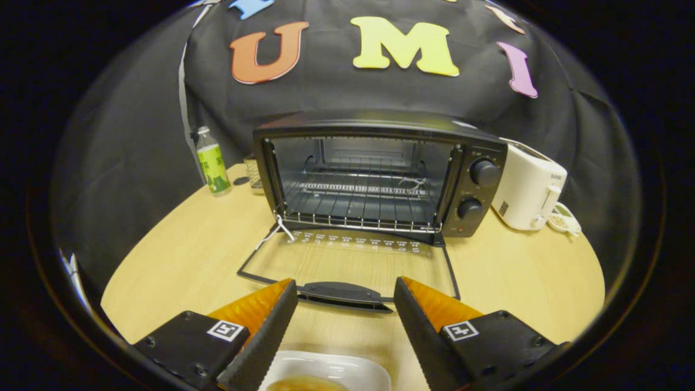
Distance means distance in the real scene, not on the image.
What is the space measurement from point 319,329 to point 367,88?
0.657 metres

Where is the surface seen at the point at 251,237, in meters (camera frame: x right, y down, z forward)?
(-0.168, 0.081, 0.317)

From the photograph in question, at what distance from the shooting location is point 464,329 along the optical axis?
0.057 m

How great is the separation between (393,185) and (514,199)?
0.816 feet

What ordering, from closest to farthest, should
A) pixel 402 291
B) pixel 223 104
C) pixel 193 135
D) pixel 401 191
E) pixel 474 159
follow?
pixel 402 291, pixel 474 159, pixel 401 191, pixel 223 104, pixel 193 135

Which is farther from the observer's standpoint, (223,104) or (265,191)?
(223,104)

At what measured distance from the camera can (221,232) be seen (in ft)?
1.077

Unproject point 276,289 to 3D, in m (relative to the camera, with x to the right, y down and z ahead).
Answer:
(-0.049, 0.073, 0.117)

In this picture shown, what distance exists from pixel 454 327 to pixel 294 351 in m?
0.176

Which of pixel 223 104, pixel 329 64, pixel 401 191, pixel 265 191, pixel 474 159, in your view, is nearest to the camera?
pixel 474 159

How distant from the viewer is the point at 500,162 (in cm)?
19.5

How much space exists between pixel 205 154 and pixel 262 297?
437 mm

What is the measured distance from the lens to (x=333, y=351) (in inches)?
5.73

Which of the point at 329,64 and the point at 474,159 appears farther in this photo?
the point at 329,64

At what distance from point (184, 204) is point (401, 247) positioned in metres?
0.573

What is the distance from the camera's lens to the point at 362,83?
0.523 m

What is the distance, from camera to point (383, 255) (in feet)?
0.891

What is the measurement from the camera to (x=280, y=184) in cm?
28.6

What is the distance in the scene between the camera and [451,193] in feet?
0.793

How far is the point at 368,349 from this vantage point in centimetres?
14.6

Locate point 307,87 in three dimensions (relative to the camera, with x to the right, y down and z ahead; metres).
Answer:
(-0.124, -0.396, 0.542)

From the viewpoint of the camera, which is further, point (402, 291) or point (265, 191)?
point (265, 191)

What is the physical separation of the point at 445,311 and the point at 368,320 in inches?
5.28
